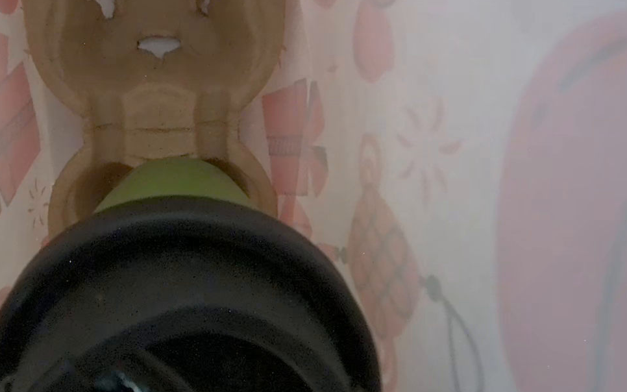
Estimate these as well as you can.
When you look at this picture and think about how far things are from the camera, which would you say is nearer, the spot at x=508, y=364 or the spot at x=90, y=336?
the spot at x=90, y=336
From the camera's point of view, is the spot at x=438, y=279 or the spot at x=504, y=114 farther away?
the spot at x=438, y=279
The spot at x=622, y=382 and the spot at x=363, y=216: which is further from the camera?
the spot at x=363, y=216
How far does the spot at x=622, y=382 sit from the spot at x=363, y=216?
68 mm
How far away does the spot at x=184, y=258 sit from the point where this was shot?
76 mm
